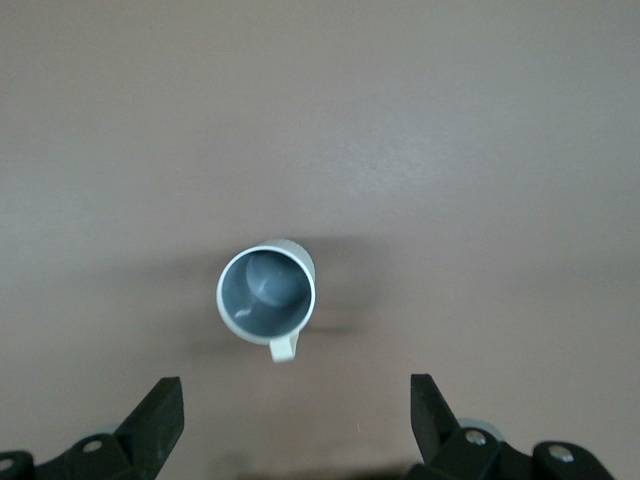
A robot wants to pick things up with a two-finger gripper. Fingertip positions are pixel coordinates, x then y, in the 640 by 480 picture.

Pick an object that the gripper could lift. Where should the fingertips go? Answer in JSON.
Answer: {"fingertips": [[247, 348], [271, 301]]}

